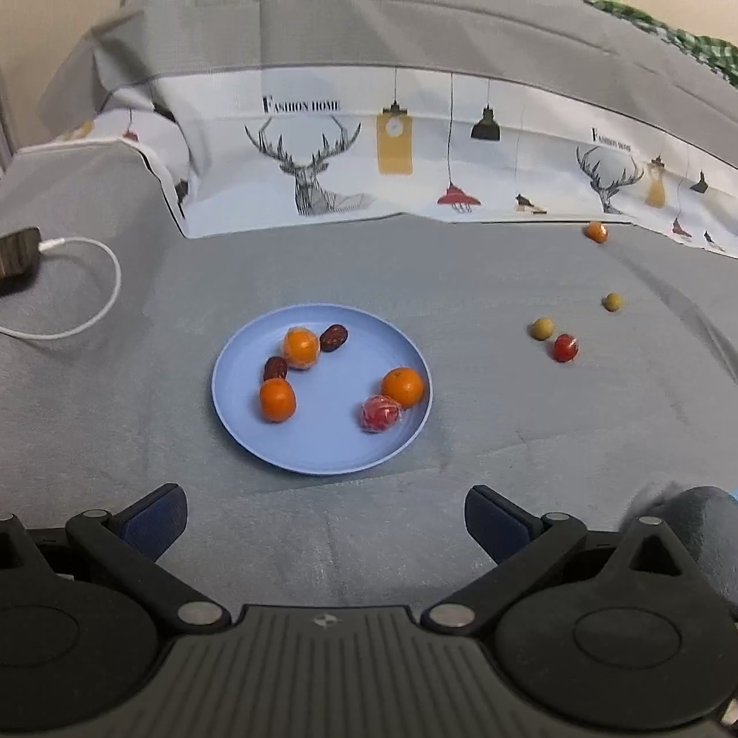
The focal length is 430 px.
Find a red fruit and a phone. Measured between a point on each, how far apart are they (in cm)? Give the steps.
Red fruit: at (381, 412), depth ≈ 35.9 cm
Phone: at (0, 266), depth ≈ 24.7 cm
Gap in the image plane ≈ 31.6 cm
Depth gap = 35.9 - 24.7 = 11.2 cm
Total distance = sqrt(gap in the image plane^2 + depth gap^2) = sqrt(31.6^2 + 11.2^2) = 33.5 cm
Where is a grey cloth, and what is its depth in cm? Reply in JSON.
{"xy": [682, 386], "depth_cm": 41.4}
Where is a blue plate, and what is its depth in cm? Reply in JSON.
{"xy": [323, 441], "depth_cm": 36.5}
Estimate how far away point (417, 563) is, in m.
0.302
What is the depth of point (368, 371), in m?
0.412
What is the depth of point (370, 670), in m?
0.049
